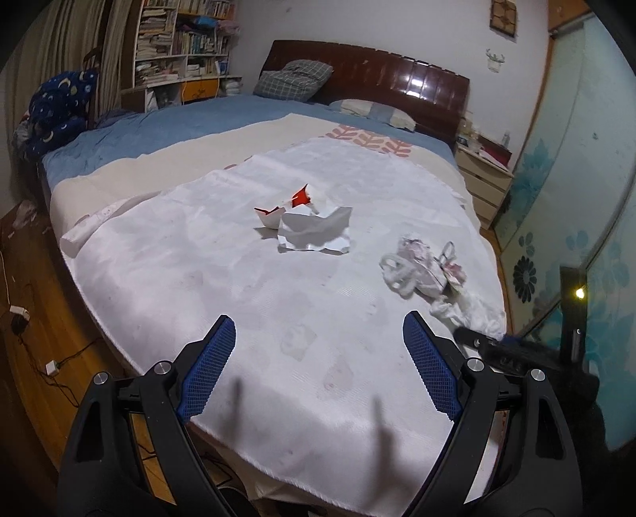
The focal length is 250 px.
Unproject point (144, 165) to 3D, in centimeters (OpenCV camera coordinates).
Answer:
(-40.7, -21.0, 44.0)

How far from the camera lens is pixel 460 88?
130.0 cm

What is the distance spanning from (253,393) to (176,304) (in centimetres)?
9.5

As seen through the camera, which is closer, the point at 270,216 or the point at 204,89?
the point at 270,216

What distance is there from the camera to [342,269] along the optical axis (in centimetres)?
24.9

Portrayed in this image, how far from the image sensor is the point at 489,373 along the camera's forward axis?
6.2 cm

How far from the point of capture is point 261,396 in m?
0.131

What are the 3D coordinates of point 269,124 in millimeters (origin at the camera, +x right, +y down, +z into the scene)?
(-194, -527, 875)

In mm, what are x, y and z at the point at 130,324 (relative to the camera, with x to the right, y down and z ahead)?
(-153, 57, 150)

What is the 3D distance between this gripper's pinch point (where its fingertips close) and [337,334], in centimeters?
5.8

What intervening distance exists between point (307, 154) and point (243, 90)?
2149 mm

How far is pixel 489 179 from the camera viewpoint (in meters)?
1.344

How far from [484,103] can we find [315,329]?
2139 millimetres

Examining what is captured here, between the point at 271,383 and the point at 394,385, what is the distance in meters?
0.088

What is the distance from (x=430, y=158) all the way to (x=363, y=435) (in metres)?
0.937

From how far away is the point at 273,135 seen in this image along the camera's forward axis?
754mm

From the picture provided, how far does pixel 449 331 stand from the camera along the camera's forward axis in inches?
8.33

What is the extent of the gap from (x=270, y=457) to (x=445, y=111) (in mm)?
2022

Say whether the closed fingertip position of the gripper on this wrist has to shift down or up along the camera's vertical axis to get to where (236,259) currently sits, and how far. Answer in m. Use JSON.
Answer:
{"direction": "up", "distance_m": 0.031}

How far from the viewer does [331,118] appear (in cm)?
115.7

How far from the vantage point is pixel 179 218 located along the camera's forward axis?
0.298m

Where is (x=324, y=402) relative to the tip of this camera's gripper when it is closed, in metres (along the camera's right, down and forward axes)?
(0.004, 0.058, 0.005)

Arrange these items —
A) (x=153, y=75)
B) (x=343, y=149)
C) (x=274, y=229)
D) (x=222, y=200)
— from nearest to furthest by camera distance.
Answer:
(x=274, y=229) → (x=222, y=200) → (x=343, y=149) → (x=153, y=75)

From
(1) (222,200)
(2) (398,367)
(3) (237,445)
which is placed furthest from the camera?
(1) (222,200)

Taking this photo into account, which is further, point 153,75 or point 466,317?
point 153,75

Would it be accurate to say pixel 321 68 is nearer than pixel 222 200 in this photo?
No

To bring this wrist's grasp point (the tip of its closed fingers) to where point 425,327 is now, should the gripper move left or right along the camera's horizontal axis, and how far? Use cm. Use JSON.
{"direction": "right", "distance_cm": 4.7}
